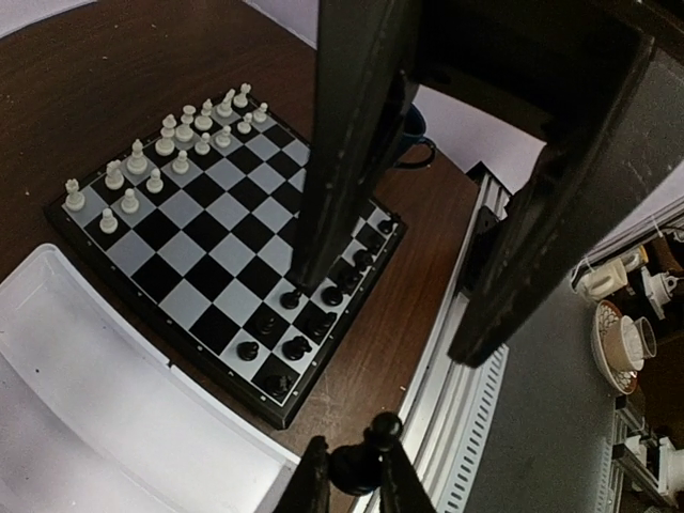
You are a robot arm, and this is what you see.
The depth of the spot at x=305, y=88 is forty-nine centimetres.
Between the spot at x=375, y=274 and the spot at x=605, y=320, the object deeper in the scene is the spot at x=605, y=320.
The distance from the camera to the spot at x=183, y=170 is thirty-one centimetres.
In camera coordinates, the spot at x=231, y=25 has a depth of forty-eight centimetres.
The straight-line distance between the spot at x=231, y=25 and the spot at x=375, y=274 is forty-eight centimetres.
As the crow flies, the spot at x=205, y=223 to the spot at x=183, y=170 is six centimetres.
